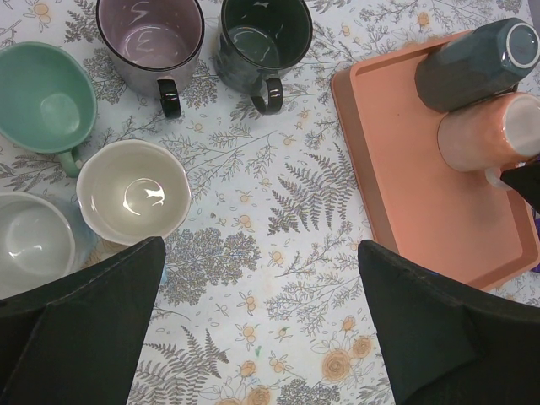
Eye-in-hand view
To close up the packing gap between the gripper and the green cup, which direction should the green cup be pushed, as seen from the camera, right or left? right
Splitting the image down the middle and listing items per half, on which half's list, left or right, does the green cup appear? left
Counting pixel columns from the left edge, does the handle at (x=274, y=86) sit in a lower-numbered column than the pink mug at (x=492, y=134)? yes
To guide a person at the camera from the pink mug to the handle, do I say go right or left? left
